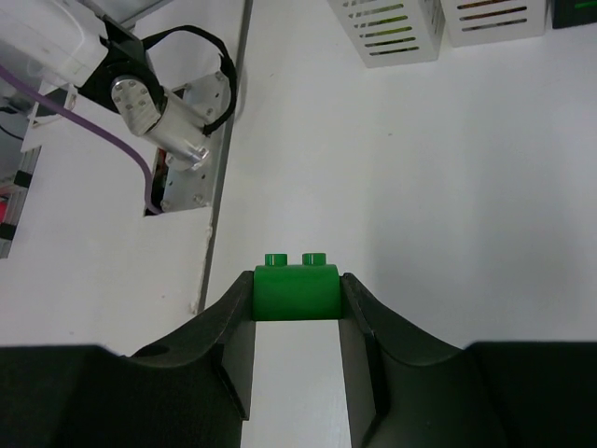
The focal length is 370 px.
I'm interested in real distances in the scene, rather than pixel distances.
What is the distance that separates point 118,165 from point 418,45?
0.47 m

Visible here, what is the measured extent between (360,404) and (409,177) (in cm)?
26.6

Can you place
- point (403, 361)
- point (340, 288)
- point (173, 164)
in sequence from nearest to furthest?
1. point (403, 361)
2. point (340, 288)
3. point (173, 164)

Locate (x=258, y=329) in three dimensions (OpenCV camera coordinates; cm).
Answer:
(-4.6, 10.1, 36.6)

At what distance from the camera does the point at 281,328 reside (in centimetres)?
35.3

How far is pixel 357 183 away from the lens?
357 millimetres

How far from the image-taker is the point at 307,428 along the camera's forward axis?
313 millimetres

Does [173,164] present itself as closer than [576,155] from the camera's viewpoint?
No

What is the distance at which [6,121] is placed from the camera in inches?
43.04

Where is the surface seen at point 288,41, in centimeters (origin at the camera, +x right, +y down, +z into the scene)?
(-2.1, -24.0, 46.7)

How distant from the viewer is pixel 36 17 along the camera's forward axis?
0.30m

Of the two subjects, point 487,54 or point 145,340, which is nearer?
point 487,54

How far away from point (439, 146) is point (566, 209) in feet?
0.36

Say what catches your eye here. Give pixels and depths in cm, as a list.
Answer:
- green two-stud brick (297, 300): 13.1 cm

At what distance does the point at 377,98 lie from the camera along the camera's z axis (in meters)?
0.37

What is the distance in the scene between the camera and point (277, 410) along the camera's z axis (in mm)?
331

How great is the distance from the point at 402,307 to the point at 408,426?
0.25m

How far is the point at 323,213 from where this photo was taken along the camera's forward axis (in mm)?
366
